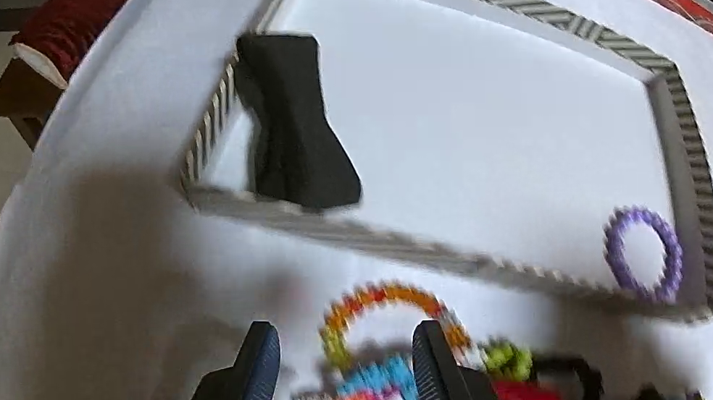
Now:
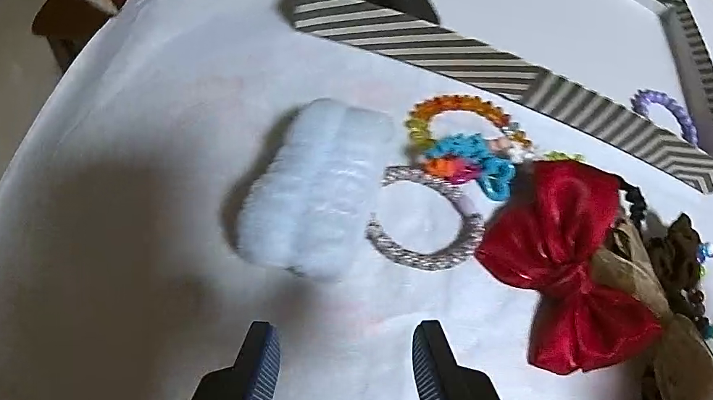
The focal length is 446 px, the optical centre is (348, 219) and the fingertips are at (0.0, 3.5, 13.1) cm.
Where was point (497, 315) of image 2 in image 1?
out of view
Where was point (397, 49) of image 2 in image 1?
[310, 232]
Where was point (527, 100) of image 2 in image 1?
[466, 273]
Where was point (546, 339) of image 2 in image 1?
out of view
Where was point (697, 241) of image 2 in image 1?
out of view
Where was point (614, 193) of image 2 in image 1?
[562, 392]
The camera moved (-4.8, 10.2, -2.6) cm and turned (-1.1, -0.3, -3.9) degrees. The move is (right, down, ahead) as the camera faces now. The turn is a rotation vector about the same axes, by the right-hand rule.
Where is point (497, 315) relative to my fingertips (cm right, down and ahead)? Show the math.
In image 1: out of view, so can't triangulate
Estimated depth ≈ 20.3 cm
Right of the camera ≈ 7.2 cm
Down from the camera ≈ 4.6 cm
From the fingertips = (right, down, depth) − fingertips = (7.2, 4.6, 20.3) − (0.0, 3.5, 13.1) = (7.2, 1.1, 7.2) cm
Would closing now pinch that exact spot? no
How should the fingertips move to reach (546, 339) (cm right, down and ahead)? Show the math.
In image 1: out of view, so can't triangulate
Estimated depth ≈ 19.3 cm
Right of the camera ≈ 9.5 cm
Down from the camera ≈ 5.8 cm
From the fingertips = (right, down, depth) − fingertips = (9.5, 5.8, 19.3) − (0.0, 3.5, 13.1) = (9.5, 2.3, 6.2) cm
Would closing now pinch that exact spot? no
